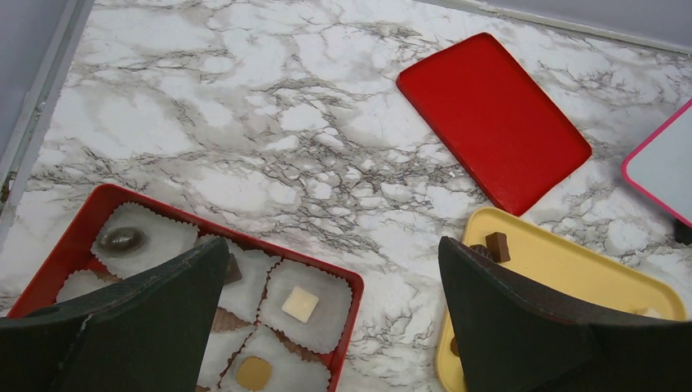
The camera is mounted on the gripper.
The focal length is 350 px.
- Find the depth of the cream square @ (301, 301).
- 0.338 m
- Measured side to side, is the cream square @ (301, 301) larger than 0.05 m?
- No
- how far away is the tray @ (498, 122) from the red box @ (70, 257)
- 0.516 m
